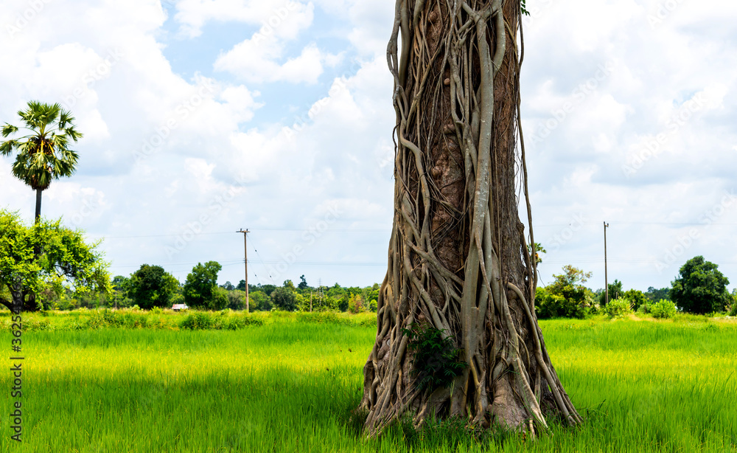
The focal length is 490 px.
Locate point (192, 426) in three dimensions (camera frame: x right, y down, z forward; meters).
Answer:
(-1.34, 1.52, 3.70)

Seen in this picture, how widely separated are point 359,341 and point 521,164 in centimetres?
690

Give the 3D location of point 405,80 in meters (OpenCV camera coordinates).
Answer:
(0.31, -1.22, 4.06)

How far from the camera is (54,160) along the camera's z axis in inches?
943

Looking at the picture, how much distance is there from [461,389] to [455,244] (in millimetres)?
1039

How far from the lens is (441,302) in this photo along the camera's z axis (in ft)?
11.8

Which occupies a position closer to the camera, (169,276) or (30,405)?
(30,405)

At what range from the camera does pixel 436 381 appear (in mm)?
3344

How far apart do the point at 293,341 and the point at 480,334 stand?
7.57m

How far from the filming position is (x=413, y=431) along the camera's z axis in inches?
128

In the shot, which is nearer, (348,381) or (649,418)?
(649,418)

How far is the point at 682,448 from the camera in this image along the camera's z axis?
10.7 feet

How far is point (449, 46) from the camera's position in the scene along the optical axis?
370 centimetres

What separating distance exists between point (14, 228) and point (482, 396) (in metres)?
23.4

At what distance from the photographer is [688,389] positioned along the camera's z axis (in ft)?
16.1

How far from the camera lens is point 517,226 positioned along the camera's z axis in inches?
152

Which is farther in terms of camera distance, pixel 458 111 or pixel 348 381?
pixel 348 381

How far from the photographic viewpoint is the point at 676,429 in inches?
140

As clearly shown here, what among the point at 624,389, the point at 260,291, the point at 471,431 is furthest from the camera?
the point at 260,291

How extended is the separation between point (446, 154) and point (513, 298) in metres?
1.22

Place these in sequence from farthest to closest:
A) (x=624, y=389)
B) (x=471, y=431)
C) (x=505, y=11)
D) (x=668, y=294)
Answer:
(x=668, y=294)
(x=624, y=389)
(x=505, y=11)
(x=471, y=431)

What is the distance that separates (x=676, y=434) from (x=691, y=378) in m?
2.89

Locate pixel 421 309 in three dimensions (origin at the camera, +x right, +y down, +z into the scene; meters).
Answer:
(0.39, 0.62, 3.61)
